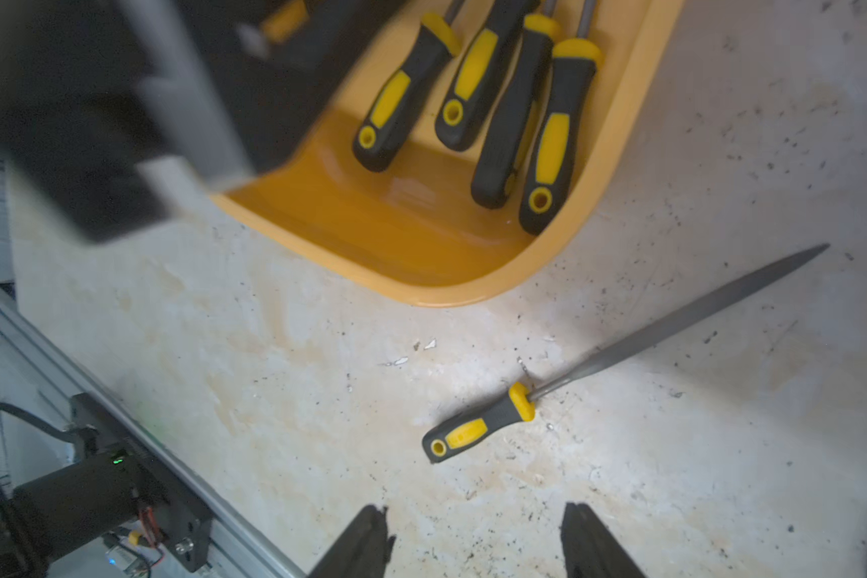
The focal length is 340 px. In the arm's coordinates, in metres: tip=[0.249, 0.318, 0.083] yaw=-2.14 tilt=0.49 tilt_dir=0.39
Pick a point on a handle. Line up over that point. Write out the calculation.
Handle: pixel (461, 432)
Spot straight below the gripper: (536, 407)
Gap right in the image ≈ -0.033 m
Gap up in the image ≈ -0.017 m
Image right, in the arm's axes = (cos(yaw), sin(yaw)) = (cos(-2.14), sin(-2.14)) = (-0.539, -0.842)
Image up, in the arm's axes = (-sin(yaw), cos(yaw)) = (0.842, -0.539)
Move = gap right * image right + gap up * image up = -0.033 * (-0.539, -0.842) + (-0.017) * (0.842, -0.539) = (0.003, 0.037) m
Goal = tip + move = (0.249, 0.318) + (0.003, 0.037) = (0.252, 0.355) m
Length of the move = sqrt(0.003^2 + 0.037^2) = 0.037 m
Lined up before moving (within 0.02 m)? 0.037 >= 0.02, so no
